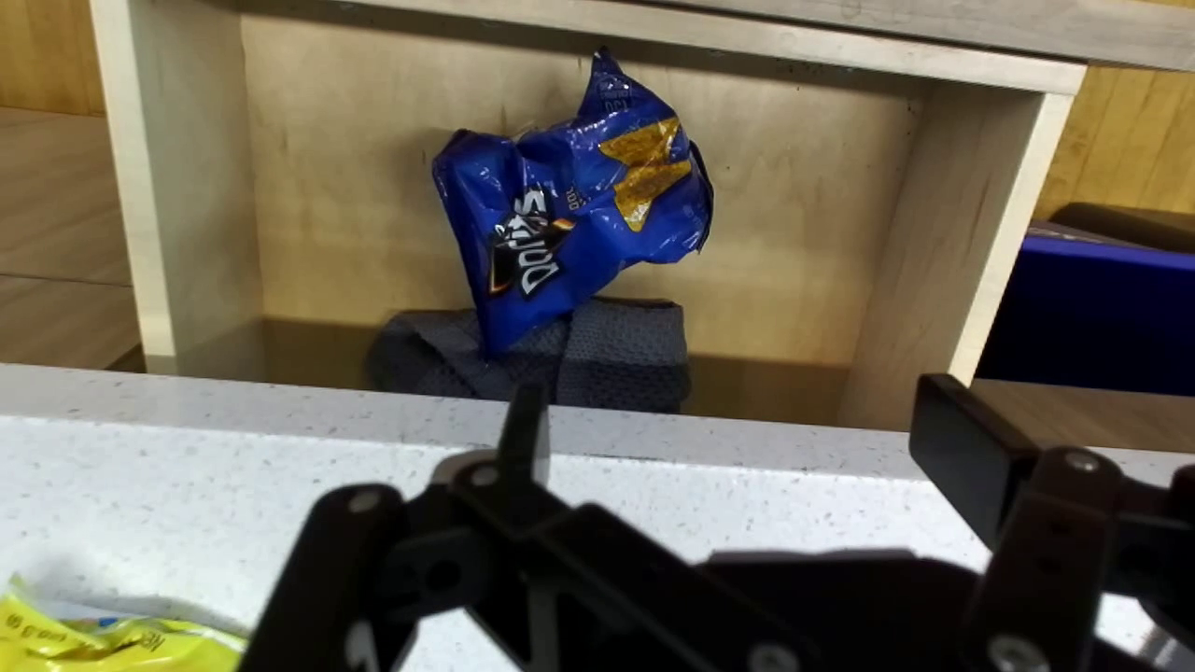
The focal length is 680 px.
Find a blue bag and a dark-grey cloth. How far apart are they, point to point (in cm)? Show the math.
Blue bag: pixel (579, 199), depth ≈ 30.9 cm
Dark-grey cloth: pixel (608, 356), depth ≈ 35.8 cm
Difference in the image plane ≈ 7.3 cm
Depth difference = 35.8 - 30.9 = 4.9 cm
Total distance = √(difference in the image plane² + depth difference²) = √(7.3² + 4.9²) = 8.8 cm
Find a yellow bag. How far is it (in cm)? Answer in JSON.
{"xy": [122, 642], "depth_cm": 24.3}
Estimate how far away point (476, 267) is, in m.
0.32
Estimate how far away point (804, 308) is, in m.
0.39
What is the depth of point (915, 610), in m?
0.09
